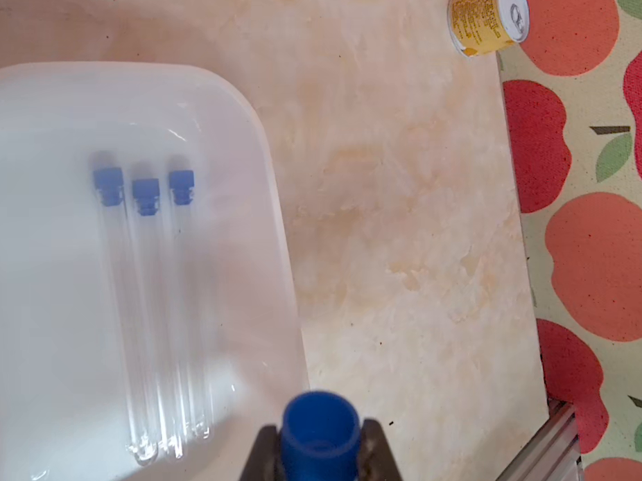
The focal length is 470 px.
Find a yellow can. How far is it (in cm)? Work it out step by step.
Position in the image: (491, 11)
Edges: (451, 31), (526, 0)
Span in the image = sqrt((526 - 451)^2 + (31 - 0)^2) = 81 px
Physical span: about 9.1 cm
Distance = focal length * physical span / span in the image = 470 * 9.1 / 81 = 52.8 cm
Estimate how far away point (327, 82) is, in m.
0.409
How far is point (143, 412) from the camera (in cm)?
27.5
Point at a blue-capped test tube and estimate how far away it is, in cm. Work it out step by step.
Position in the image: (139, 369)
Edges: (111, 167), (149, 462)
Span in the image = sqrt((149 - 111)^2 + (462 - 167)^2) = 297 px
Physical span: about 16.5 cm
Distance = focal length * physical span / span in the image = 470 * 16.5 / 297 = 26.1 cm
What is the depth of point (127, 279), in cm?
27.6
